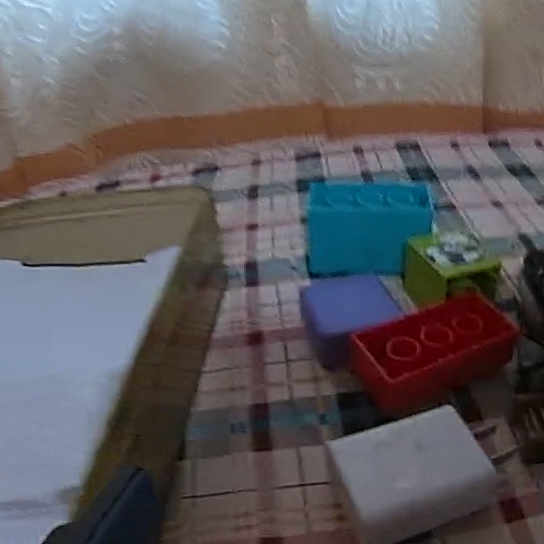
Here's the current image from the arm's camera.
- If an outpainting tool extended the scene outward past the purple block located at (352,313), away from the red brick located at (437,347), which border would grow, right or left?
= left
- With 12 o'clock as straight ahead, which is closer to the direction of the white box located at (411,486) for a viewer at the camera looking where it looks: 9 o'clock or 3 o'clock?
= 3 o'clock
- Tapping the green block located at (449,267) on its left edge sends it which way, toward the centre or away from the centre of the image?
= away from the centre
